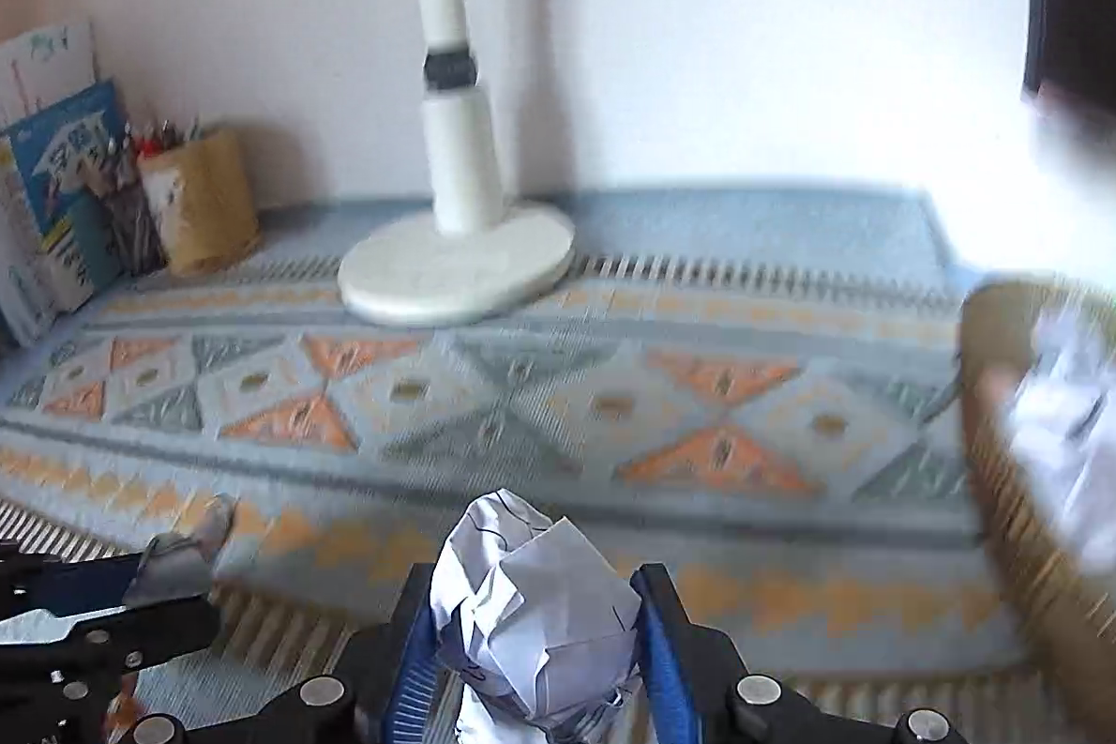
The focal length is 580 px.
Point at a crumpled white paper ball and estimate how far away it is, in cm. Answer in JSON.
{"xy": [541, 634], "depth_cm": 9.5}
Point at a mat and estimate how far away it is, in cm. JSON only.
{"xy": [621, 425], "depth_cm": 23.5}
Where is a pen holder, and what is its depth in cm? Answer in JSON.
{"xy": [199, 213], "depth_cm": 39.9}
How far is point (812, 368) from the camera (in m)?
0.252
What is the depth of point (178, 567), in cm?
15.7
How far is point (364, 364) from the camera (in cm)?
28.8
